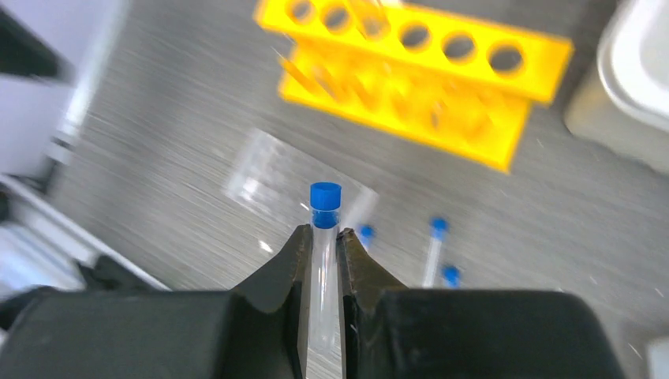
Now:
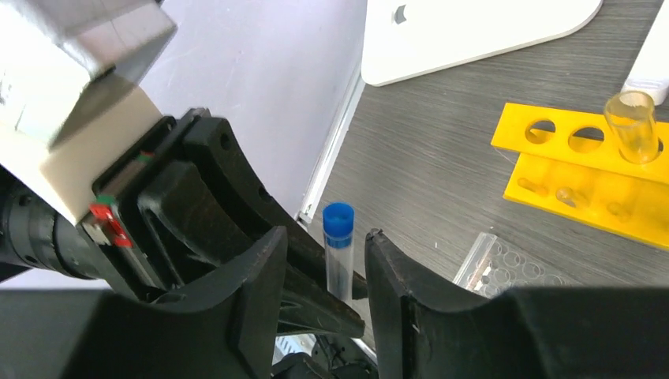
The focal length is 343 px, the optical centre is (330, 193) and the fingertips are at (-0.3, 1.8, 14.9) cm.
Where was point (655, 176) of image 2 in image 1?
[390, 55]
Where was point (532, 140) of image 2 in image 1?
[295, 21]
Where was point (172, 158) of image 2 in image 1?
out of view
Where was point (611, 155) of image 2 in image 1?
[355, 35]
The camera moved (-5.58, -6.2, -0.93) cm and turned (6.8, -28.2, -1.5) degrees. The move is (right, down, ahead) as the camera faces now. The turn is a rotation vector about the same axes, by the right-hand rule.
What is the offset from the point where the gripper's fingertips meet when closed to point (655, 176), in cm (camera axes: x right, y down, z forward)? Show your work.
Same point in image 1: (390, 55)
Lens distortion: small
Corrected for the turn = (390, 55) rotated by (-6.8, 28.2, 1.5) degrees = (595, 78)
Disparity in y = 78 - 176 = -98 px
Pixels from centre = 78 - 193 = -115 px
Depth = (focal length · move down - pixels from centre · move ahead) / disparity = (343 · (-6.2) - (-115) · (-0.93)) / (-98) = (-2126.6 - 106.95) / (-98) = -2233.55 / (-98) = 22.8 cm
Right of the camera ≈ 22.0 cm
Down from the camera ≈ -1.2 cm
Offset = (right, down, depth) - fingertips = (22.0, -1.2, 22.8) - (-0.3, 1.8, 14.9) = (22.3, -3.0, 7.9) cm
Between the fingers? no
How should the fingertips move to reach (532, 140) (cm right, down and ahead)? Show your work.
Same point in image 1: (295, 21)
Lens distortion: small
Corrected for the turn = (295, 21) rotated by (-6.8, 28.2, 1.5) degrees = (473, 60)
Disparity in y = 60 - 140 = -80 px
Pixels from centre = 60 - 193 = -133 px
Depth = (focal length · move down - pixels from centre · move ahead) / disparity = (343 · (-6.2) - (-133) · (-0.93)) / (-80) = (-2126.6 - 123.69) / (-80) = -2250.29 / (-80) = 28.1 cm
Right of the camera ≈ 16.7 cm
Down from the camera ≈ -4.4 cm
Offset = (right, down, depth) - fingertips = (16.7, -4.4, 28.1) - (-0.3, 1.8, 14.9) = (17.0, -6.2, 13.2) cm
Between the fingers? no
